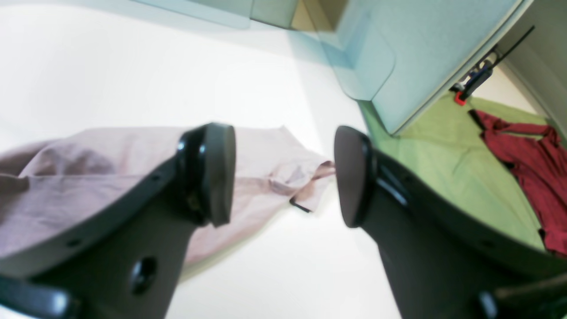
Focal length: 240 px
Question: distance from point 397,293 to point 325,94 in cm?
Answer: Looks like 47 cm.

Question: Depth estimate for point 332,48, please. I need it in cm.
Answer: Somewhere near 61 cm.

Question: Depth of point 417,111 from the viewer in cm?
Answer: That's 43 cm.

